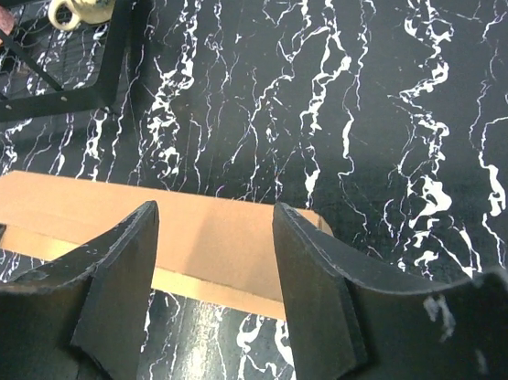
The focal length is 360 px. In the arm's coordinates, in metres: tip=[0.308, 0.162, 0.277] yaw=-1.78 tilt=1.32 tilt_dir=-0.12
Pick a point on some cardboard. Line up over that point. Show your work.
Cardboard: at (216, 257)
Where the gripper would land: (250, 240)
Error right in the image ≈ -0.016 m
Error up in the image ≈ -0.010 m
Image right, in the arm's axes = (cos(yaw), sin(yaw)) = (cos(-1.78), sin(-1.78)) = (-0.208, -0.978)
Image up, in the arm's axes = (-sin(yaw), cos(yaw)) = (0.978, -0.208)
Move = error right · image right + error up · image up = -0.016 · (-0.208, -0.978) + (-0.010) · (0.978, -0.208) = (-0.006, 0.018) m
Target = tip + move = (0.308, 0.162) + (-0.006, 0.018) = (0.302, 0.180) m
Length of the move = √((-0.006)² + 0.018²) = 0.019 m
Lined up before the move (within 0.02 m)? 0.019 < 0.02, so yes
